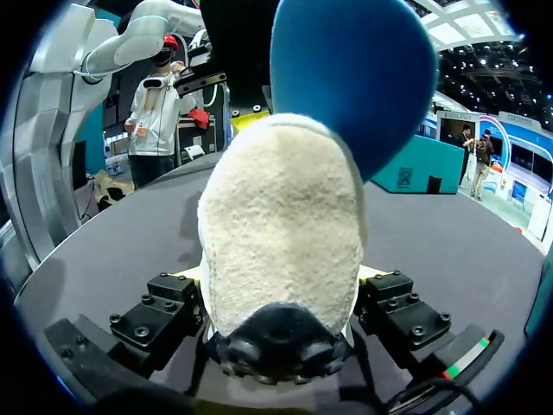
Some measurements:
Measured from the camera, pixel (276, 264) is 5 centimetres away.
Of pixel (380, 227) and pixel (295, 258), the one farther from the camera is pixel (380, 227).
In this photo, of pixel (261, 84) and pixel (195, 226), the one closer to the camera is pixel (261, 84).
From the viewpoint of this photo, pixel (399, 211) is 27 centimetres away.
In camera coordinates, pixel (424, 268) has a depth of 14 centimetres.
